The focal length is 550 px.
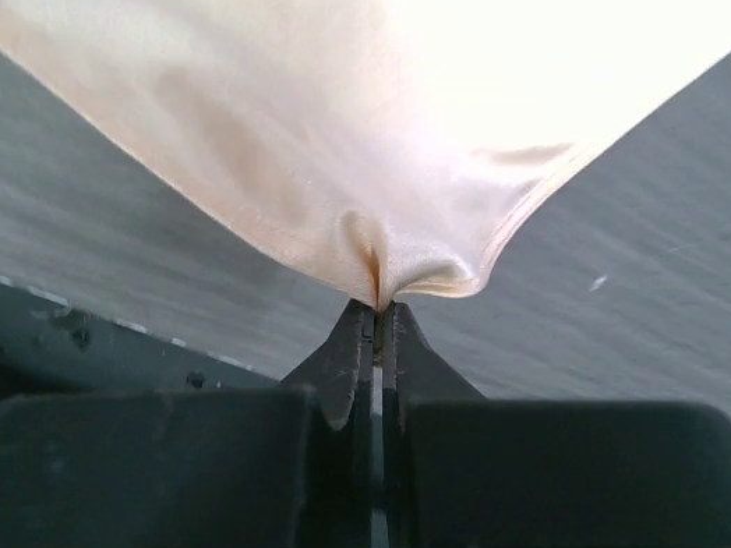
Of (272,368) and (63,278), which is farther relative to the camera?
(272,368)

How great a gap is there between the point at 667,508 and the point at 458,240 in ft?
0.607

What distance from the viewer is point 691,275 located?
0.874 feet

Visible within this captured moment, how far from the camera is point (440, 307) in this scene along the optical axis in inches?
9.33

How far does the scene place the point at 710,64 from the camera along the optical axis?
9.47 inches

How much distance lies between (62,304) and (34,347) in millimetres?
21

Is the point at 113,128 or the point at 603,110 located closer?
the point at 113,128

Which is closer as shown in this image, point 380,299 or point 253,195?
point 380,299

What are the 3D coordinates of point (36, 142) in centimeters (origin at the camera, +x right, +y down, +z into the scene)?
(-11.0, -4.4, 18.6)

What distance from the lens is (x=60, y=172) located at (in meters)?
0.190

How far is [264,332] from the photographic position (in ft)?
0.724

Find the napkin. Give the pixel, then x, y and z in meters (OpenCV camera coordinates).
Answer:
(405, 87), at (0.015, -0.071, 0.204)

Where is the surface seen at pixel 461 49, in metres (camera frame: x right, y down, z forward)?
(0.037, -0.087, 0.207)

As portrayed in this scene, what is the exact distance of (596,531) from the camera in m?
0.030

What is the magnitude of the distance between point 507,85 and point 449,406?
0.207 meters

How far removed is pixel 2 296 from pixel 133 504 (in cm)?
21.1

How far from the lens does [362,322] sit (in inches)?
4.98

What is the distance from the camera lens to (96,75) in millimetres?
184
